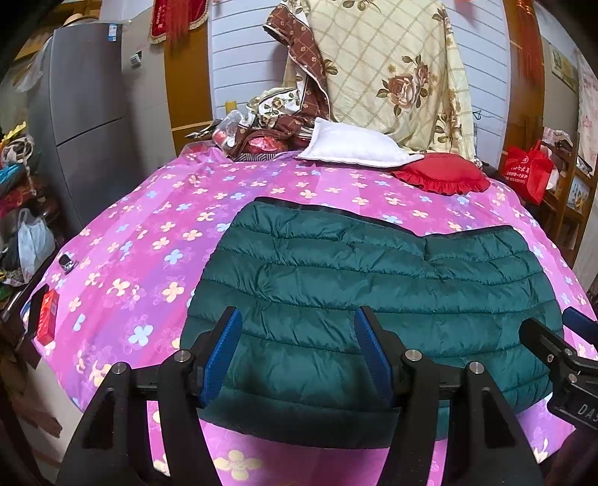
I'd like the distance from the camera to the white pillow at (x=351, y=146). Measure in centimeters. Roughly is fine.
73 cm.

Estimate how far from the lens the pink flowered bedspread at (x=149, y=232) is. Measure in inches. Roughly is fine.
18 in.

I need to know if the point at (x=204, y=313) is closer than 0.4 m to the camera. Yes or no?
Yes.

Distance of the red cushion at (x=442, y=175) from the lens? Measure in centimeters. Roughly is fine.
60 cm.

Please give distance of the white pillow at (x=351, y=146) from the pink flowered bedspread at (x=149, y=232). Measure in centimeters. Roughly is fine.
68 cm.

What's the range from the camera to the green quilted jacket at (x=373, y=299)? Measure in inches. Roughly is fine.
7 in.

